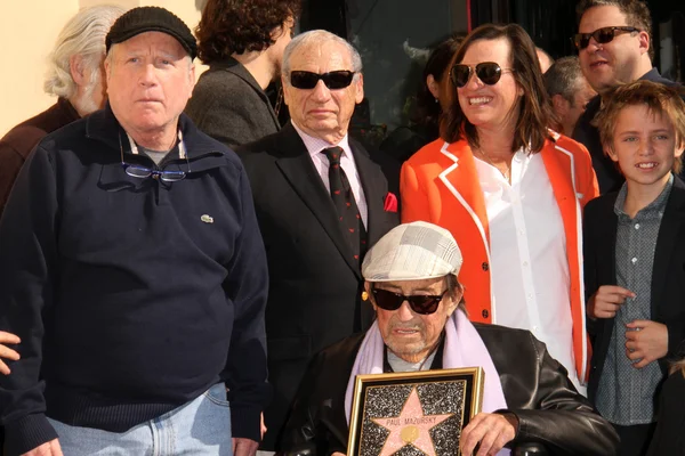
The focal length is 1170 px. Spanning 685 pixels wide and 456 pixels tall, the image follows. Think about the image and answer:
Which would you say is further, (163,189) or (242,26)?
(242,26)

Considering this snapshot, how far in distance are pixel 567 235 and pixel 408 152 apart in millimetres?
1314

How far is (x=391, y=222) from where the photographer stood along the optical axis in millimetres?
4512

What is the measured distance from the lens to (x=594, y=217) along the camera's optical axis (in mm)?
4648

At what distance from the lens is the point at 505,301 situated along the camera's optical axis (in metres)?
4.46

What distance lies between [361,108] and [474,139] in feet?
9.33

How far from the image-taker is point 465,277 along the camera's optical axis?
14.6 feet

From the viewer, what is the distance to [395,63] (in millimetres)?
7605

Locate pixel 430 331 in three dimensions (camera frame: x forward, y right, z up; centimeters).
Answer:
(386, 29, -34)

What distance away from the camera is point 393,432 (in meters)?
3.58

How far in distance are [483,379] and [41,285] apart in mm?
1351

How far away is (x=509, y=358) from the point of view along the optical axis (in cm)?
393

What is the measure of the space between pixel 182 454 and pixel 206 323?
40 centimetres

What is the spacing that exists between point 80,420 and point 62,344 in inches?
8.8

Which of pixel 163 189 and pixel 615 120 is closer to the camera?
pixel 163 189

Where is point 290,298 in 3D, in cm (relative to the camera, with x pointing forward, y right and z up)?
(432, -19, -26)

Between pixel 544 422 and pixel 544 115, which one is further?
pixel 544 115

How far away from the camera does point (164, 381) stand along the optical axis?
11.2 feet

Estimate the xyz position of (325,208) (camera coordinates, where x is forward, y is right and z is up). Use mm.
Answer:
(4383, -62, 75)

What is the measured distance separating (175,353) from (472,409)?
913 mm

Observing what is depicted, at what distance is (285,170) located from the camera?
4445 mm
